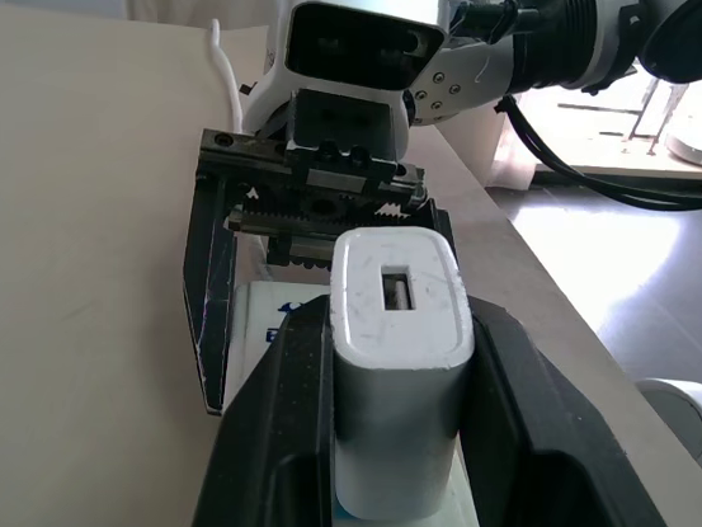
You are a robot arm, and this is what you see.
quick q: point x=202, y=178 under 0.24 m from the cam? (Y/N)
Y
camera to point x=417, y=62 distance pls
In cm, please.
14.0 cm
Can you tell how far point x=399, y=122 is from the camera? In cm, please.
17.1 cm
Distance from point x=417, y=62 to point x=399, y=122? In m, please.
0.033 m
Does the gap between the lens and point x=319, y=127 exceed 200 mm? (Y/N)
N
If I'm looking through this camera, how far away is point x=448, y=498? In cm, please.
10.5 cm
